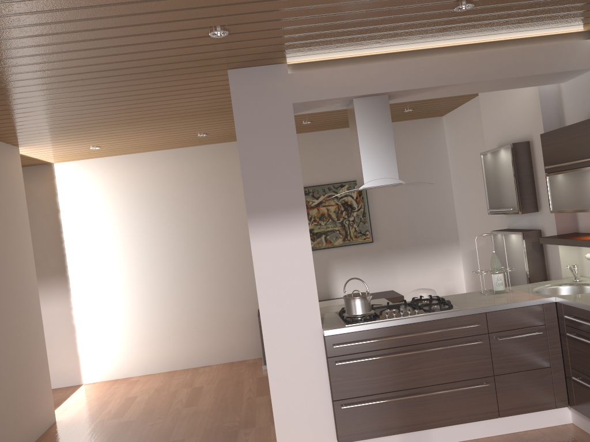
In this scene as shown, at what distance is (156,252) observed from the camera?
625cm

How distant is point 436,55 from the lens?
352cm

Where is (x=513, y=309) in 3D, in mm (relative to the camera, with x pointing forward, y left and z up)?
(3436, -1467, -595)

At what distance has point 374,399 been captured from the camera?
337 centimetres

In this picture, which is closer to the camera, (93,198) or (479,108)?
(479,108)

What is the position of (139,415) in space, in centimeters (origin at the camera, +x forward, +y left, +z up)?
(485, 147, -185)

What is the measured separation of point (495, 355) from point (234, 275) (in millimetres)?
3576

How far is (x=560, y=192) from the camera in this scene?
3671mm

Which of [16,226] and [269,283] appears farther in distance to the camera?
[16,226]

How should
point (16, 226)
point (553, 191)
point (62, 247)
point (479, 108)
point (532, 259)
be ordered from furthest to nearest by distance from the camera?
point (62, 247)
point (479, 108)
point (16, 226)
point (532, 259)
point (553, 191)

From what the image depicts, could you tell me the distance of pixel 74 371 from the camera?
618 centimetres

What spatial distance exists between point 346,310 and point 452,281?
3.41 metres

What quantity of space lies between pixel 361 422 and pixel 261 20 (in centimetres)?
255

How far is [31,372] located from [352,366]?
3069 millimetres

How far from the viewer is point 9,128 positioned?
4176mm

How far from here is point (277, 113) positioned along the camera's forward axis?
3.41m

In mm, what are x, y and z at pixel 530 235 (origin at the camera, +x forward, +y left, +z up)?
(4276, -1974, -123)

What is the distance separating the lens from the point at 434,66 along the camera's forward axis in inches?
137

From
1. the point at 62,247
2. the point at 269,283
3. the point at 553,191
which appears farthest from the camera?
the point at 62,247

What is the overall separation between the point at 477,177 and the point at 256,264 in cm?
336

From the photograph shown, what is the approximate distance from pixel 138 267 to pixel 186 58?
374cm

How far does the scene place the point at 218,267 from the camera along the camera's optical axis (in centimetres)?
630

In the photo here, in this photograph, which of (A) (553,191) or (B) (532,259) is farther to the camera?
(B) (532,259)
